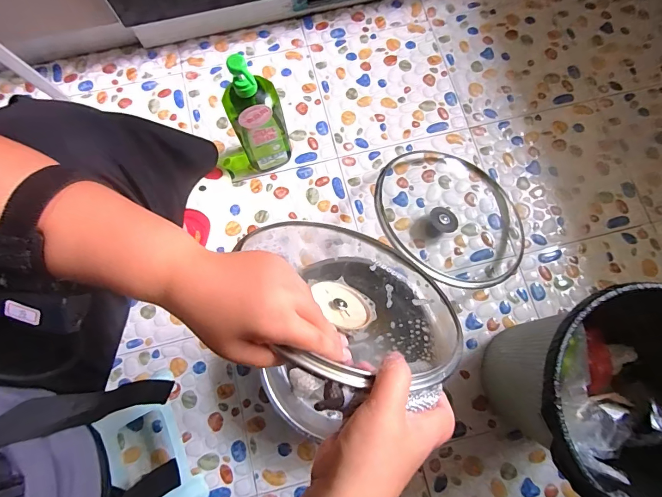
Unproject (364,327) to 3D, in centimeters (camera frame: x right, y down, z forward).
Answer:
(3.4, 8.1, 37.6)

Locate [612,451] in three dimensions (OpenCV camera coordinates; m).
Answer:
(0.384, 0.276, 0.501)

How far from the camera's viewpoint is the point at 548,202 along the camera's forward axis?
768 millimetres

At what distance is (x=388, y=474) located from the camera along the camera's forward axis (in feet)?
0.769

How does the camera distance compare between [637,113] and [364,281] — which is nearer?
[364,281]

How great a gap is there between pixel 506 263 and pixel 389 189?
28.1 centimetres

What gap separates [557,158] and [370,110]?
418 millimetres

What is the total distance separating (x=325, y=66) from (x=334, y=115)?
0.130m

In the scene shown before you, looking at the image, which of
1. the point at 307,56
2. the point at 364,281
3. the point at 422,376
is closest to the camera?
the point at 422,376

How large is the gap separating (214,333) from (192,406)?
513 mm

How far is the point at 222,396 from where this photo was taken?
0.695 metres

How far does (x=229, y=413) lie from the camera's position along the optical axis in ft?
2.259

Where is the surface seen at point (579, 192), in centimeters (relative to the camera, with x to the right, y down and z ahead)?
(51.7, -11.6, 76.7)

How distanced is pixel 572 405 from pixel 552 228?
38.0cm

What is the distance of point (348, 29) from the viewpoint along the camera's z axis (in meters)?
0.882

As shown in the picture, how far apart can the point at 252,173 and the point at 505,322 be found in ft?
1.975

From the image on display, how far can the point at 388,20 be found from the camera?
0.887 meters

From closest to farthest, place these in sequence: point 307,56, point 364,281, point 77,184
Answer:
point 77,184
point 364,281
point 307,56

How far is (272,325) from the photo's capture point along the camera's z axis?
0.850 ft

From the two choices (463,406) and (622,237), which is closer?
(463,406)

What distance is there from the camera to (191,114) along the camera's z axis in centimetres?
83.8

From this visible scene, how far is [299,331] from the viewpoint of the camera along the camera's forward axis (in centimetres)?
26.8
